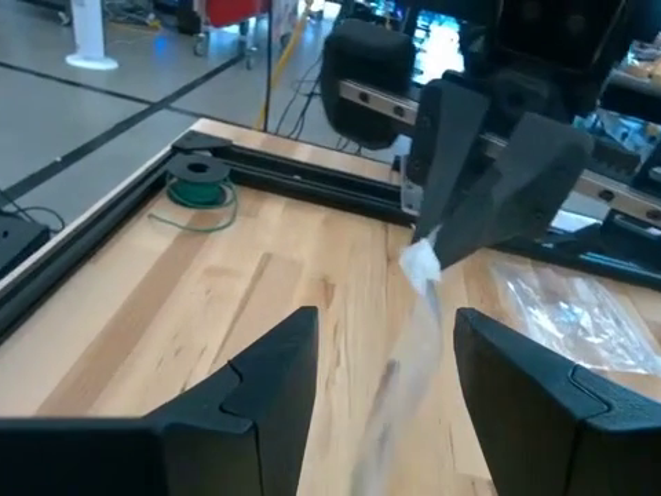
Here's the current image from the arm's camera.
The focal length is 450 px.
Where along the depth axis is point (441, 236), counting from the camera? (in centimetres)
16.4
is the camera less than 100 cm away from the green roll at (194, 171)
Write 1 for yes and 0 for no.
1
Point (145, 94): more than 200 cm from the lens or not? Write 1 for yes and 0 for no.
1
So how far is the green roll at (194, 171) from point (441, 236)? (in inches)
16.5
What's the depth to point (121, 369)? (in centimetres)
31.5
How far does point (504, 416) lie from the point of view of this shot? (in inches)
3.0
